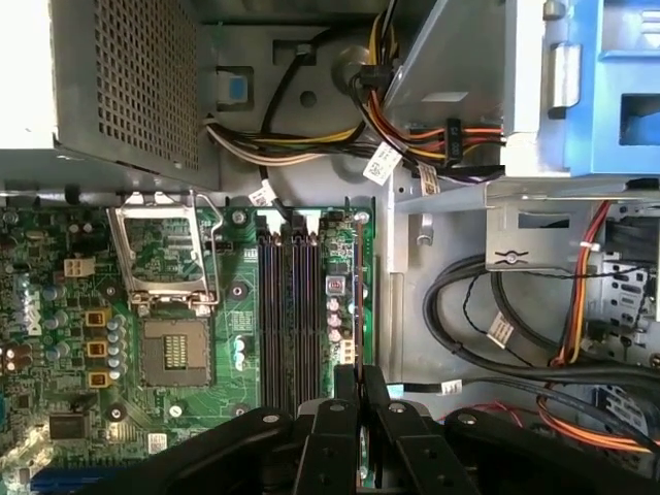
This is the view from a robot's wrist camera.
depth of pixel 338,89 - 0.246 m
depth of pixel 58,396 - 0.246 m
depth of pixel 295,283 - 0.237 m
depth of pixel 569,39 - 0.092 m
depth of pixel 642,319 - 0.230 m
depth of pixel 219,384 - 0.247 m
